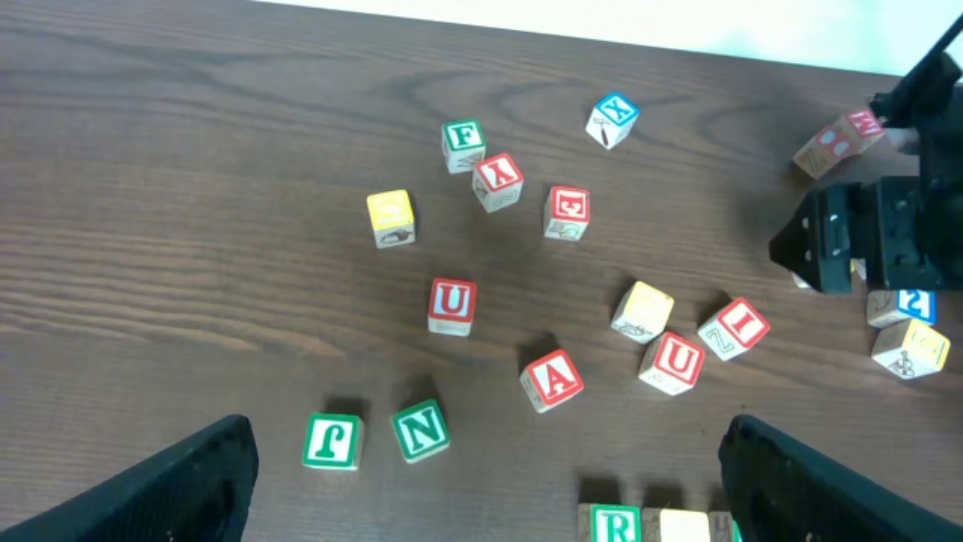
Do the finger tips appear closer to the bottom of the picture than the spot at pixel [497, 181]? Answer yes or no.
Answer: yes
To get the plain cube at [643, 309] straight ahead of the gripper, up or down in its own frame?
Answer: down
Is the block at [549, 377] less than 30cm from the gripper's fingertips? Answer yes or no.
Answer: yes
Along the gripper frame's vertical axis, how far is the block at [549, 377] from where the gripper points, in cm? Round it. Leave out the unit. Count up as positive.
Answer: -13
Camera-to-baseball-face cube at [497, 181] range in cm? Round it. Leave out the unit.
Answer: 38
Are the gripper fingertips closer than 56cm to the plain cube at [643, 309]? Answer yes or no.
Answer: yes
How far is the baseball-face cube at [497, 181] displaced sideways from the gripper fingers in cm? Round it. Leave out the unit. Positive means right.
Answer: +1
